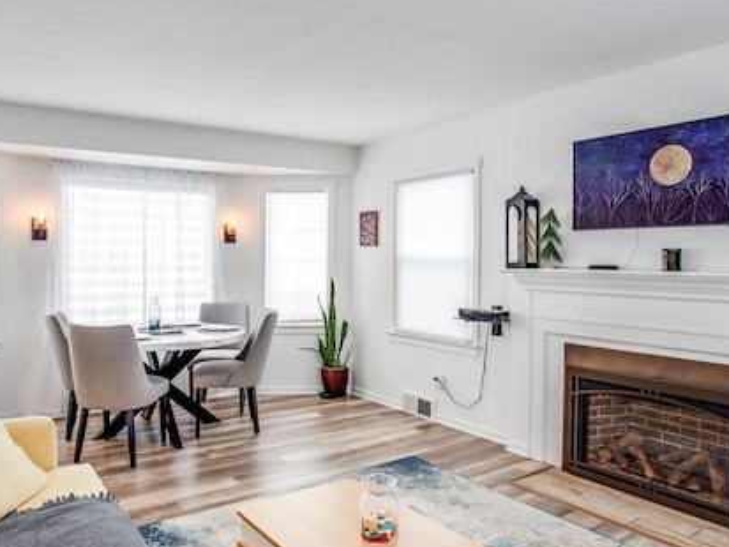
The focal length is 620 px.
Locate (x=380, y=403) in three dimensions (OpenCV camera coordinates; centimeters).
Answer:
(15, 125, 593)

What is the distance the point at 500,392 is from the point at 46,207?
4085 millimetres

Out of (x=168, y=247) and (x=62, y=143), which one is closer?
(x=62, y=143)

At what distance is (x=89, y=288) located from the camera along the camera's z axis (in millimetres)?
5444

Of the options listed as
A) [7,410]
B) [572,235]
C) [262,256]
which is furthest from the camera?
[262,256]

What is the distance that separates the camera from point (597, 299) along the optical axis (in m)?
3.97

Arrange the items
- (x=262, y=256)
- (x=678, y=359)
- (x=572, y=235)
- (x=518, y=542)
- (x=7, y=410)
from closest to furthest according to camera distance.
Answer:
(x=518, y=542)
(x=678, y=359)
(x=572, y=235)
(x=7, y=410)
(x=262, y=256)

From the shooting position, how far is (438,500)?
3500 millimetres

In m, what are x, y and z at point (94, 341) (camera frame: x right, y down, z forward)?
(-1.74, 0.44, 3.90)

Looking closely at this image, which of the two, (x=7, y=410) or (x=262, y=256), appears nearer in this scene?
(x=7, y=410)

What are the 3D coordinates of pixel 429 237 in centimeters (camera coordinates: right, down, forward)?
(56, -31, 553)

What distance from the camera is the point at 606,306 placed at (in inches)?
154

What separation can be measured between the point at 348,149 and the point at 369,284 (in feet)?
4.53

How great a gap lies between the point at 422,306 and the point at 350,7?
3.12m

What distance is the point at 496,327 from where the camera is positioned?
185 inches

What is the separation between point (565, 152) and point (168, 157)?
10.4 feet

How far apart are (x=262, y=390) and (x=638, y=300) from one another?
382cm

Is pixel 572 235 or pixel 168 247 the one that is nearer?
pixel 572 235

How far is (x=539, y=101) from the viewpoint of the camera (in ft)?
14.6

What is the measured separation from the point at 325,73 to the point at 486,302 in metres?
2.13

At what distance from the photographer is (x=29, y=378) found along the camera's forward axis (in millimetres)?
5149

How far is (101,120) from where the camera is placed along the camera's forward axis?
4901mm

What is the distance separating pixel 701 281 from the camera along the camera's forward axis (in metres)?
3.41
